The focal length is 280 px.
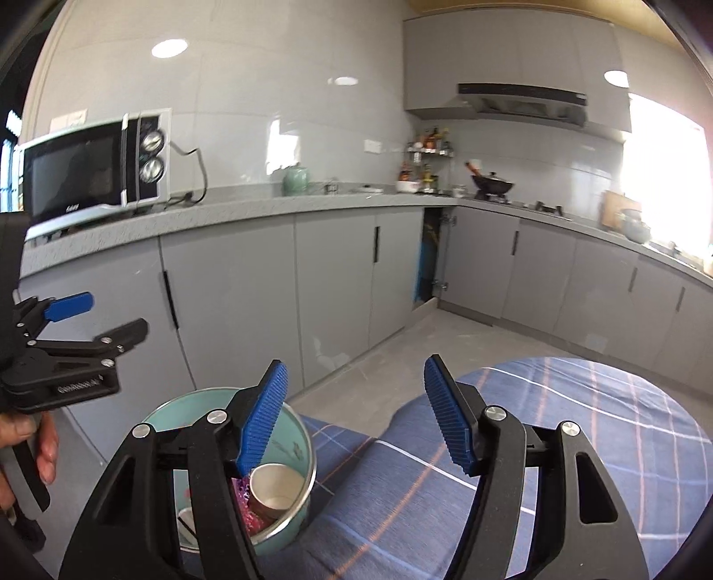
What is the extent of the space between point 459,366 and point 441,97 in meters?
1.87

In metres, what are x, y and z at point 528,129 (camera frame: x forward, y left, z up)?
(1.526, -1.360, 1.262)

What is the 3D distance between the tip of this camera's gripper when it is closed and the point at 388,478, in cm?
14.1

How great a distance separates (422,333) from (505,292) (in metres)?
0.60

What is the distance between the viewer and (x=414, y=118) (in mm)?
1978

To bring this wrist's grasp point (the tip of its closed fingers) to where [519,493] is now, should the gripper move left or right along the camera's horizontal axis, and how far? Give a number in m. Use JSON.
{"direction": "right", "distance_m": 0.037}

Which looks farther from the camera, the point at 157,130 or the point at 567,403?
the point at 157,130

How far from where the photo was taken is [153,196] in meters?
0.53

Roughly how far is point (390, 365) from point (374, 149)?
1436mm

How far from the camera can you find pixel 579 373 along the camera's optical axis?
302 mm

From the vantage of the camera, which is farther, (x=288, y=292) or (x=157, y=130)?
(x=288, y=292)

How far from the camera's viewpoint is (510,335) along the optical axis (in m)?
1.57

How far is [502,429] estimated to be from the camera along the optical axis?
0.210ft

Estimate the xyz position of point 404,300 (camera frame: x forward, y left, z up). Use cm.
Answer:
(144.9, -27.8, -4.1)

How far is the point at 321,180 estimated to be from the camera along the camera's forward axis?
1.50 meters

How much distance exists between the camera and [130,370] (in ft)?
1.61

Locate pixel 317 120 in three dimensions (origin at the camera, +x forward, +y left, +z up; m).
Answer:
(1.336, 0.197, 0.979)

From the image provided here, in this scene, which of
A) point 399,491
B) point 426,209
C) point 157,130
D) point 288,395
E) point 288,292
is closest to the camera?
point 399,491

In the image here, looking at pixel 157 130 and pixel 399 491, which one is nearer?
pixel 399 491

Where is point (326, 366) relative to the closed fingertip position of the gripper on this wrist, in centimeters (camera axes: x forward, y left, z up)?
(96.8, 10.7, -26.7)

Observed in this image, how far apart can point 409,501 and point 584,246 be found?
1655 mm

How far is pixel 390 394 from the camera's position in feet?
3.69

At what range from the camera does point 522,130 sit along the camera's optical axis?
61.37 inches

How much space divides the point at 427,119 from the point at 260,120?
1.58 meters

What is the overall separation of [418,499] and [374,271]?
3.318 ft

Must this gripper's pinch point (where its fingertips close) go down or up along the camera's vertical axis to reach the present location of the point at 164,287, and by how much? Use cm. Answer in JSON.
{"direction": "up", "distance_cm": 4.8}

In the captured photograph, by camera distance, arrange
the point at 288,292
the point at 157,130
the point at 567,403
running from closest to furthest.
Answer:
the point at 567,403 < the point at 157,130 < the point at 288,292
